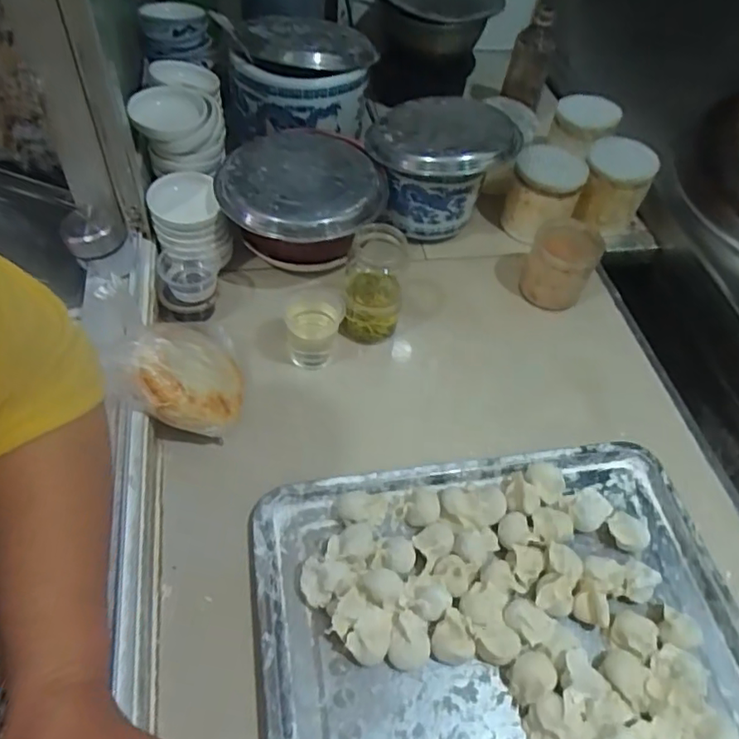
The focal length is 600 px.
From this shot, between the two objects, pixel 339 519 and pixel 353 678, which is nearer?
pixel 353 678

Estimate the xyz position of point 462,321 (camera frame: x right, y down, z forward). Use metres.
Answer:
(0.120, -0.062, 0.774)

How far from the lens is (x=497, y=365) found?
73.0 centimetres

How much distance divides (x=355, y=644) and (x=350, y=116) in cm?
67.3

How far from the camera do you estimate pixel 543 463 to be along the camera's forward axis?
2.064 feet

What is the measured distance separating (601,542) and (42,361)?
522 mm

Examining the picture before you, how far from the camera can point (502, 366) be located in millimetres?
729

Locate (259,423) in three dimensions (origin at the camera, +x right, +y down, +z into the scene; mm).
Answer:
(-120, 59, 652)

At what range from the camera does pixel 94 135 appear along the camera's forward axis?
60.6 cm

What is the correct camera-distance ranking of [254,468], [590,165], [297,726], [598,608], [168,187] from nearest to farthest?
[297,726]
[598,608]
[254,468]
[168,187]
[590,165]

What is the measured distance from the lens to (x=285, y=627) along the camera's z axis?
51.8cm

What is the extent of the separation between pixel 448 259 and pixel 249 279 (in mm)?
278

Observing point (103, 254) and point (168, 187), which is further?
point (168, 187)

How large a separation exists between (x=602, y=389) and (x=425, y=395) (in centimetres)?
20.5

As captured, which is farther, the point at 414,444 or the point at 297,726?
the point at 414,444

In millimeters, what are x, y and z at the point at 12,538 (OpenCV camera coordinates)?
(-176, 83, 296)

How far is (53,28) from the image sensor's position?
526mm

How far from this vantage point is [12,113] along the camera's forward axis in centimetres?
70.3

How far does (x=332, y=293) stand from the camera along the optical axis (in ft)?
2.29

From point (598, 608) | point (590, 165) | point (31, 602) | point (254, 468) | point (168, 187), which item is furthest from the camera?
point (590, 165)

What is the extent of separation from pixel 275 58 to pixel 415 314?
37.1 cm

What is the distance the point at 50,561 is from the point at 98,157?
1.551 ft

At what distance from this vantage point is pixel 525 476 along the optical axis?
0.61 m
